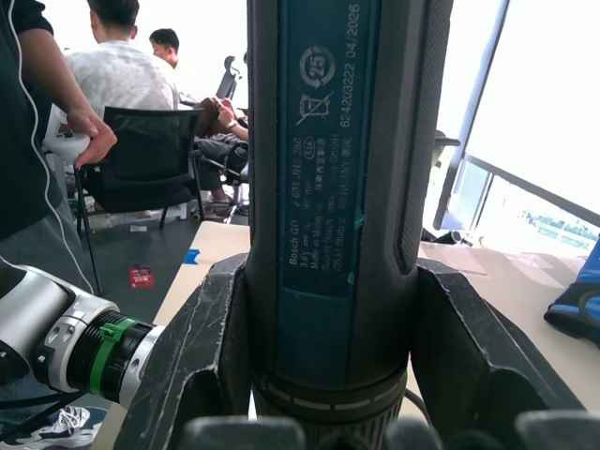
the point at <209, 276> camera depth (cm) = 7.6
camera depth of the point at <468, 151> (cm) = 150.6
the point at <304, 70> distance from viewpoint (cm) = 5.9
